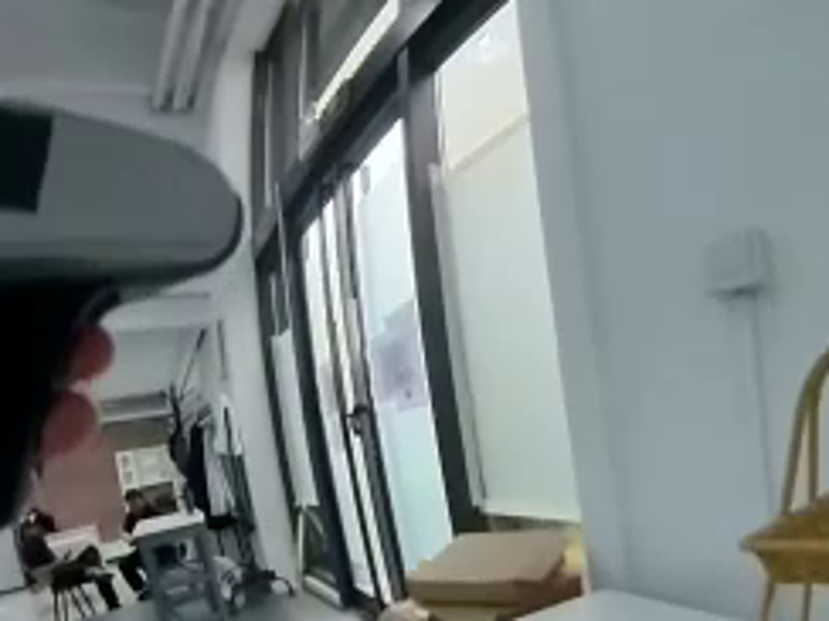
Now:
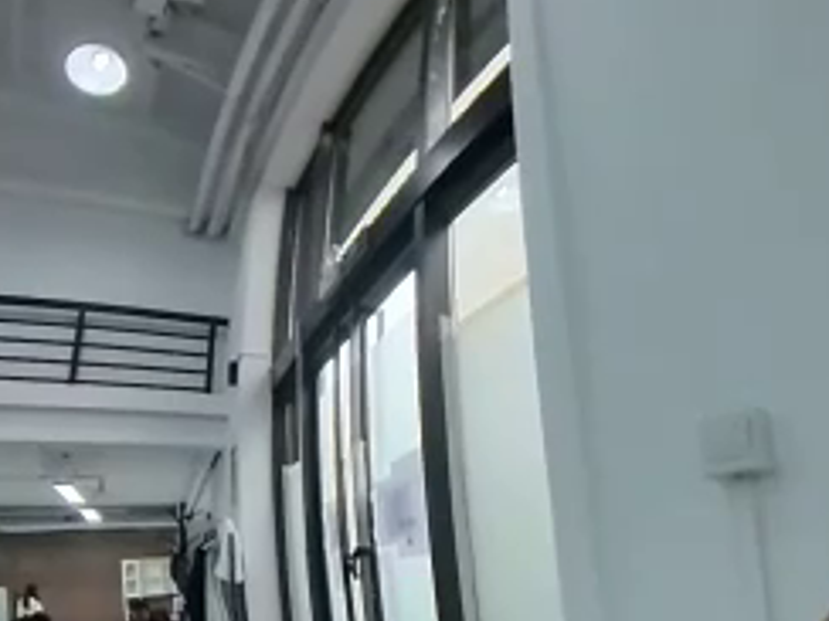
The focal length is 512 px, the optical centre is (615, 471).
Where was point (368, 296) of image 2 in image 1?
[351, 152]
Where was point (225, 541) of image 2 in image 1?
[221, 415]
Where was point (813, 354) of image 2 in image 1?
[812, 175]
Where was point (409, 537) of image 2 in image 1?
[407, 390]
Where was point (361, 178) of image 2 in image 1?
[336, 32]
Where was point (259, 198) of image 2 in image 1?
[226, 65]
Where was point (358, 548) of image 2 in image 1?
[356, 406]
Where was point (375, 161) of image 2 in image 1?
[350, 13]
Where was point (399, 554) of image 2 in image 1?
[398, 409]
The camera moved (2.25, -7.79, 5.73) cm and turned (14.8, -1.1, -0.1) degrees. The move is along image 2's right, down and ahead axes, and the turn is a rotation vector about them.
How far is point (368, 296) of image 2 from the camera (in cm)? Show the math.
In image 1: (351, 152)
Lens distortion: too large to triangulate
Depth ≈ 233.6 cm
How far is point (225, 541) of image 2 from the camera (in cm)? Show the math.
In image 1: (221, 415)
Lens distortion: too large to triangulate
Depth ≈ 309.4 cm
